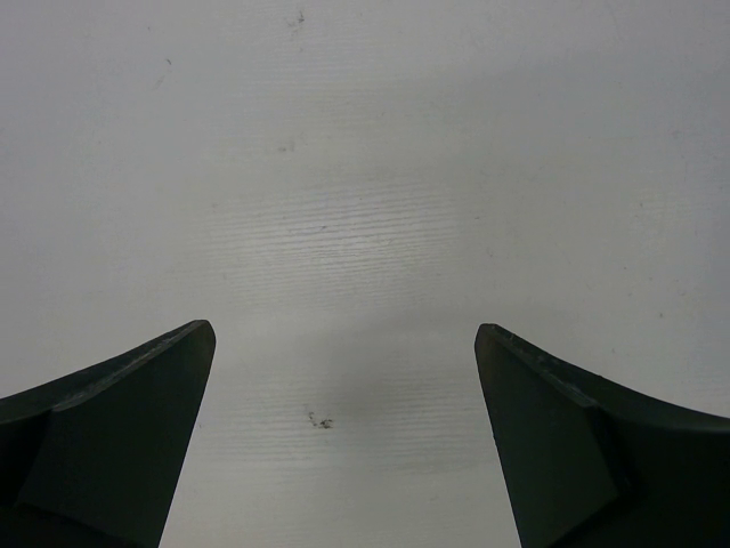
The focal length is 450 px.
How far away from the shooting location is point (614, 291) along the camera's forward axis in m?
0.291

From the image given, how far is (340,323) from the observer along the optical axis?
294 millimetres

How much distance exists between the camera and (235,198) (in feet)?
0.978

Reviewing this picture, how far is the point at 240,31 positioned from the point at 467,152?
0.175 m

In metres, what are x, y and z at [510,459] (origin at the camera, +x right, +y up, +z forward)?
(0.040, -0.047, 0.118)

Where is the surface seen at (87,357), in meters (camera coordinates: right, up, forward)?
(-0.184, -0.052, 0.298)

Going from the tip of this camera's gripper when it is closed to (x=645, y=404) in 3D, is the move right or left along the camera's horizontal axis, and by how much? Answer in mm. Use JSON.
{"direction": "right", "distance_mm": 58}

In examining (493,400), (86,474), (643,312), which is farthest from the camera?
(643,312)

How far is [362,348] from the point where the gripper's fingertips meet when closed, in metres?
0.147

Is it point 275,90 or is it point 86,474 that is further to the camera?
point 275,90

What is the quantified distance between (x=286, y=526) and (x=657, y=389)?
0.260 metres

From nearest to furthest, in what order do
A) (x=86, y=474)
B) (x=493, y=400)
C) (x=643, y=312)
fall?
(x=86, y=474)
(x=493, y=400)
(x=643, y=312)

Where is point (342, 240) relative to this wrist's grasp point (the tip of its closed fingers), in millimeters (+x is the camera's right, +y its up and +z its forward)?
(-6, 44, 146)

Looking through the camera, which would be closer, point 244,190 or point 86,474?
point 86,474

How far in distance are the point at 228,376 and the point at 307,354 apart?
5.4 centimetres

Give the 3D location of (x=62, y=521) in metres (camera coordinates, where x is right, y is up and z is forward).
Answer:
(-0.051, -0.041, 0.075)

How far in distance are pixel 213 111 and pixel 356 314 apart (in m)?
0.168

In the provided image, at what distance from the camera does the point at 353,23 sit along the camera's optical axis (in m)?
0.300

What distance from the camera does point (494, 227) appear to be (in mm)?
294

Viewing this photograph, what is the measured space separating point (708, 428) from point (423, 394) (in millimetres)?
238

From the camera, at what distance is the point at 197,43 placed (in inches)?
11.90

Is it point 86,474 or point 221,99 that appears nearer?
point 86,474

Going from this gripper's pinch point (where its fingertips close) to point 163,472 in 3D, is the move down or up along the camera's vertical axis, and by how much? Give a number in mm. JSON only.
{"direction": "down", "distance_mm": 32}

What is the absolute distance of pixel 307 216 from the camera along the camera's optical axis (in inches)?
11.68

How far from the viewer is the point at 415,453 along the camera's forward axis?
0.291 metres

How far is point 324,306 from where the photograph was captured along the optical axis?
11.61 inches

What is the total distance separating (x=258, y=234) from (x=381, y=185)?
8.8 cm
